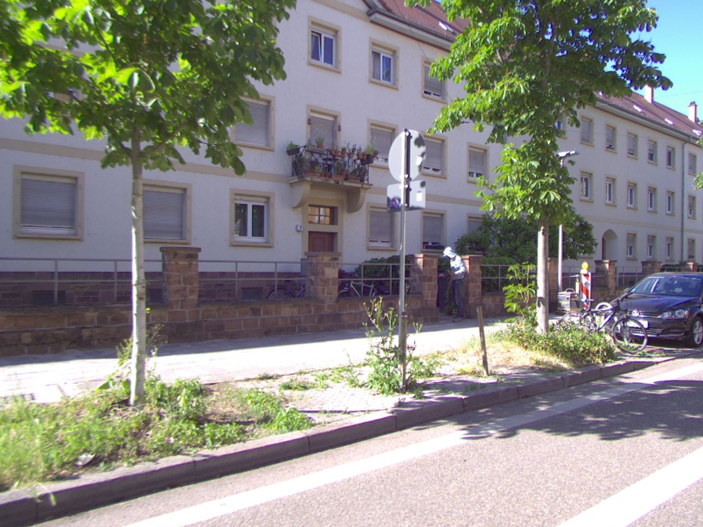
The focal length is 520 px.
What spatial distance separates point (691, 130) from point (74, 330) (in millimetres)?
38945

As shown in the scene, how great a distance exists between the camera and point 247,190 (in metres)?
16.1

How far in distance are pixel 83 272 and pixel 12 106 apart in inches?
405

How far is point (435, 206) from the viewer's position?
21.0m

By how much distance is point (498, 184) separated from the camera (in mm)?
8810

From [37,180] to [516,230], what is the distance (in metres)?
15.7

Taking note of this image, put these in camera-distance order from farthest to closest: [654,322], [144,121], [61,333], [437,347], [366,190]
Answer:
[366,190], [654,322], [437,347], [61,333], [144,121]

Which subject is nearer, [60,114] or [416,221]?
[60,114]

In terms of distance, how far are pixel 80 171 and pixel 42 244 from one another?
2.01 metres

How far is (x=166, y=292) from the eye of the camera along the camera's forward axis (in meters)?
9.01

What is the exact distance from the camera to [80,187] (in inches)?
529

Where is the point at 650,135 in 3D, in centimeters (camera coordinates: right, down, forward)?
(1878, -776, 3216)

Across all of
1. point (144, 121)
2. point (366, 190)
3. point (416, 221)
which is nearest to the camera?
point (144, 121)

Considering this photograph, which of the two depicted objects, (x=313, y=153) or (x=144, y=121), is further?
(x=313, y=153)

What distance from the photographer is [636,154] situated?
3103cm

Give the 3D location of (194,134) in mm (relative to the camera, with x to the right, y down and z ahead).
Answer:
(-1618, -1289, 5410)

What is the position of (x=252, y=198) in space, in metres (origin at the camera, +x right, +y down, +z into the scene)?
(-3.09, -1.95, 16.44)

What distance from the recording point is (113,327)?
8.27 m

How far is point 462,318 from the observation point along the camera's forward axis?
12770mm

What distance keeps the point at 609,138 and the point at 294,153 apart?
20.9 m

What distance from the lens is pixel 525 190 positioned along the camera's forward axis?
8356mm

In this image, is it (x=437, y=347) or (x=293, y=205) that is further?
(x=293, y=205)

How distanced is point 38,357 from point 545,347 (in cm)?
743
